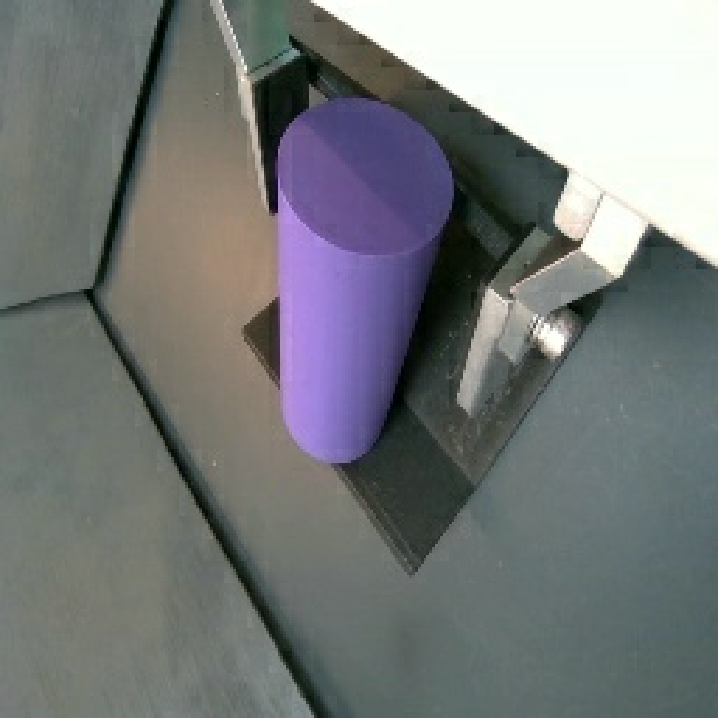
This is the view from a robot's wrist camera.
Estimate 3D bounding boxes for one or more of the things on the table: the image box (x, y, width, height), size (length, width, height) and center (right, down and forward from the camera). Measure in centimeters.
1. purple cylinder: [278, 98, 176, 365]; [10.1, 4.6, 10.3]; [0.8, -1.0, 16.1] cm

